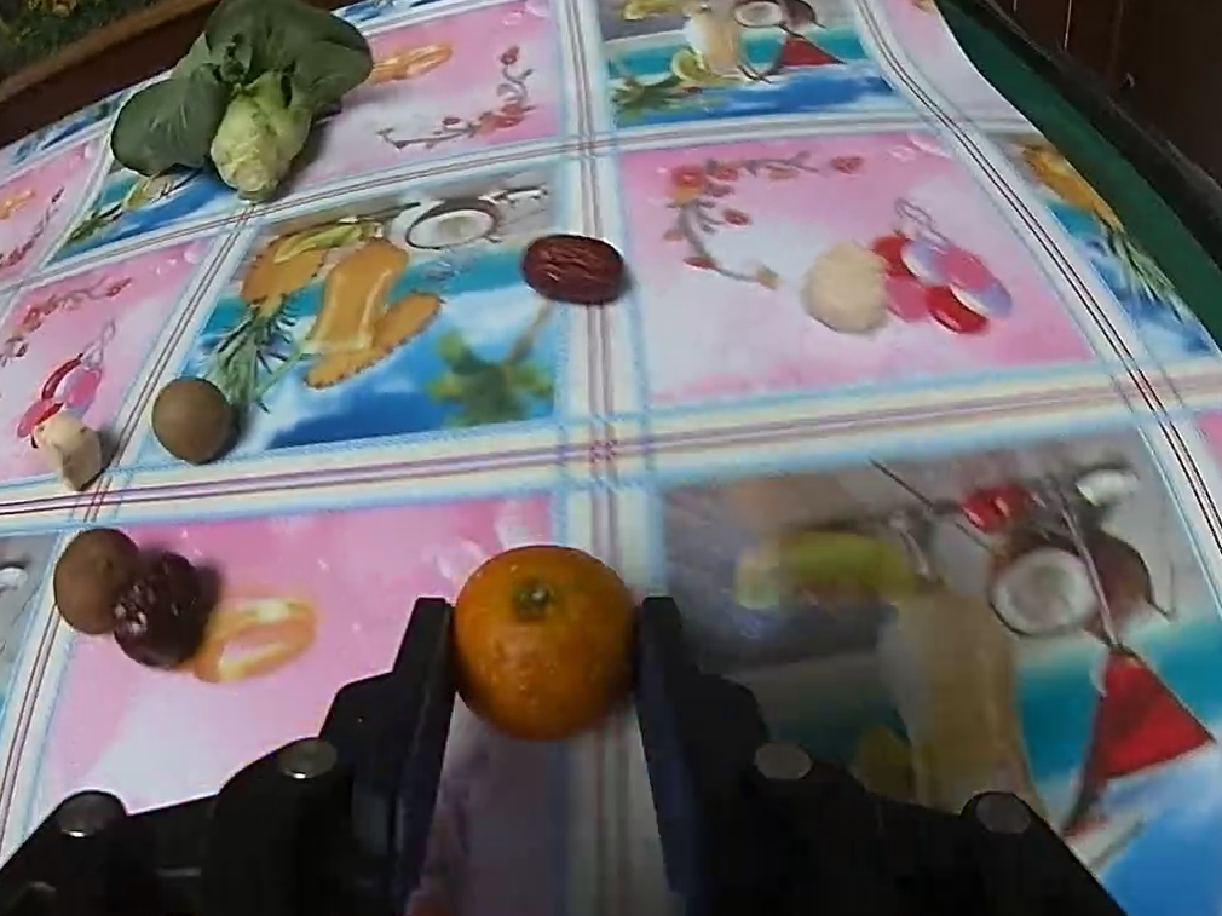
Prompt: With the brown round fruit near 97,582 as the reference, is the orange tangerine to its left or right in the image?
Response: right

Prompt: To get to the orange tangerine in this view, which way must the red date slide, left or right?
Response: right

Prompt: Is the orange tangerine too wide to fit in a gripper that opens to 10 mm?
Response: yes

